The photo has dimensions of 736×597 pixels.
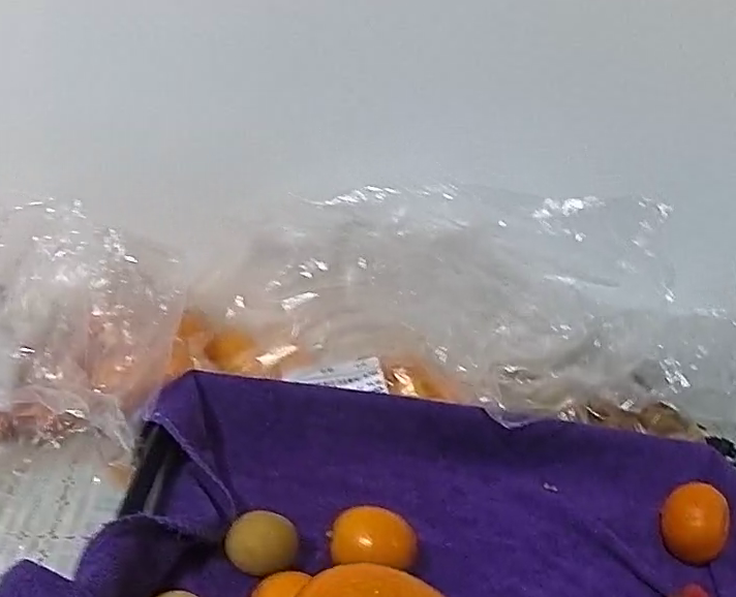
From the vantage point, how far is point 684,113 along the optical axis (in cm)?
43.0

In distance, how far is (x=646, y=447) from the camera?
0.345 meters

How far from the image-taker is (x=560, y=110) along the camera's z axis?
0.420 meters

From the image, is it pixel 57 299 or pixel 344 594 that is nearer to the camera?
pixel 344 594

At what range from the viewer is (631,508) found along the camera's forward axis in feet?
1.044

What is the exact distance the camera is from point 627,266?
0.389 m

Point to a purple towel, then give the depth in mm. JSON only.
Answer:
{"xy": [495, 495], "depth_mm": 319}

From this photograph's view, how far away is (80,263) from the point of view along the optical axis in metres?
0.325

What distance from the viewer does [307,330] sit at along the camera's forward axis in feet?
1.201

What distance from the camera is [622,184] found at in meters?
0.442

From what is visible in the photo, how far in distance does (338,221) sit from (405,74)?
10.8 centimetres

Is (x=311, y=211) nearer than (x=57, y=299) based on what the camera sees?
No

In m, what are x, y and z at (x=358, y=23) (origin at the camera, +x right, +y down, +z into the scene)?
(-0.007, -0.181, 0.386)

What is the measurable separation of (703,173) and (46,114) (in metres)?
0.471

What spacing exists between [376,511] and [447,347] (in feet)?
0.506

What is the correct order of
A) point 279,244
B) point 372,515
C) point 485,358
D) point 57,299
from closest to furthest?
point 372,515, point 57,299, point 485,358, point 279,244

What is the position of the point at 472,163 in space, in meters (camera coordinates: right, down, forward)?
(0.069, -0.094, 0.425)

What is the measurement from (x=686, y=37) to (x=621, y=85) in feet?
0.239
